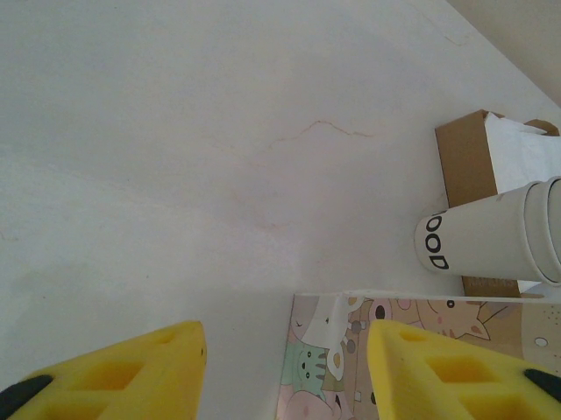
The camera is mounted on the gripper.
Depth reading at the spot at pixel <277, 227>? Answer in a sentence. The distance from the camera to the spot at pixel <277, 227> is 27.3 cm.
i need the depth for the spot at pixel <197, 335>
Answer in a sentence. Relative to the camera, the spot at pixel <197, 335> sits at a depth of 8.7 cm.
How far back from the lens is the spot at pixel <438, 72>? Answer in a sentence. The camera sees the spot at pixel <438, 72> at a depth of 44.7 cm.
Does the spot at pixel <286, 389> appear closer to the camera than the spot at pixel <195, 345> in this picture? True or false? false
What's the 3D distance the spot at pixel <219, 367> to the spot at pixel <277, 227>? Answer in a sentence. distance from the spot at pixel <219, 367> to the spot at pixel <277, 227> is roughly 10.9 cm
Along the viewing direction, how far away is the spot at pixel <60, 284>? Answer in a sentence. The camera is separated from the spot at pixel <60, 284> by 19.0 cm.
Report the depth value at the spot at pixel <219, 367>. Answer in a sentence. The spot at pixel <219, 367> lies at roughly 22.9 cm from the camera.
Measure the spot at pixel <438, 72> to the spot at pixel <286, 389>, straight line. Answer in a sentence. distance from the spot at pixel <438, 72> to the spot at pixel <286, 389> is roughly 42.1 cm
